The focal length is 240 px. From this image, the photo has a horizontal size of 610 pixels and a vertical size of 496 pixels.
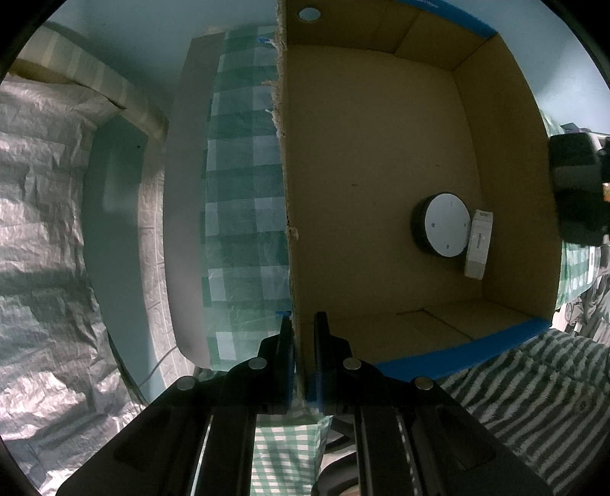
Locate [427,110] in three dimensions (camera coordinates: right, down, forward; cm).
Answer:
(12.7, -15.1, 18.2)

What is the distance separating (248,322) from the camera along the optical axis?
0.198 meters

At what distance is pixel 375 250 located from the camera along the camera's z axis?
19.0 centimetres

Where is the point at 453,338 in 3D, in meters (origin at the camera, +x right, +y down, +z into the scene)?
(0.110, 0.060, 0.140)

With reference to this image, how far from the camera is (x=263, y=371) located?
3.01 inches

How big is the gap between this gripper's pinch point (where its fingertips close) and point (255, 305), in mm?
78

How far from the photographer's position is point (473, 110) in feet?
0.573

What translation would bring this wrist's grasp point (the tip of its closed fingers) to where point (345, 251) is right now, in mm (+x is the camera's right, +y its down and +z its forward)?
(33, -40, 58)

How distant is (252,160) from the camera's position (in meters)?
0.185

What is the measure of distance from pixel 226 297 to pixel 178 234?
72 mm

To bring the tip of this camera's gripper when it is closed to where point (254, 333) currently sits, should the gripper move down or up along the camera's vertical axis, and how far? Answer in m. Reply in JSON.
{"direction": "down", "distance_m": 0.033}

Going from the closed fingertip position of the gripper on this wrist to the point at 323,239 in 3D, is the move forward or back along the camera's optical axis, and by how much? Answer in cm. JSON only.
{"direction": "forward", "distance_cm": 5.6}

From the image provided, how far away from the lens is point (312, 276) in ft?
0.618

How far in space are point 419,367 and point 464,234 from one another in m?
0.130

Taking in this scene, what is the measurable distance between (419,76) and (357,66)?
7.5 centimetres

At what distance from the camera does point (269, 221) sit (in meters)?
0.190

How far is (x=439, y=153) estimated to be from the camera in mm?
186

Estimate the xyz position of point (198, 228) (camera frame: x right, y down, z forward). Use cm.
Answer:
(-9.3, -2.5, 19.0)

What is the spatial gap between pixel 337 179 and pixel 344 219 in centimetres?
3.4

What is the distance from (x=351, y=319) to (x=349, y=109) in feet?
0.610

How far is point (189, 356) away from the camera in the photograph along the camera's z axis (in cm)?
20.0

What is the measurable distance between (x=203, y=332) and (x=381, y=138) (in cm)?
24.1
